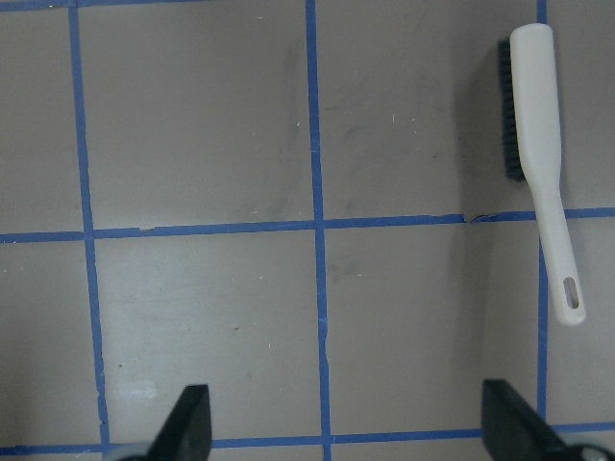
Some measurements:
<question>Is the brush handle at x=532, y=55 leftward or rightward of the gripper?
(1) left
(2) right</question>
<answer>(2)</answer>
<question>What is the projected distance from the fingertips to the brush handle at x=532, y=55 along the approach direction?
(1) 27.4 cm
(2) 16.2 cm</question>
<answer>(1)</answer>
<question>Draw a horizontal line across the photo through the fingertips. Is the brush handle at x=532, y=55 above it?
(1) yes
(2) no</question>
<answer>(1)</answer>
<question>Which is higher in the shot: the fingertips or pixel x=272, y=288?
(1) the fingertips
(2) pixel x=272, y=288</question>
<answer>(2)</answer>
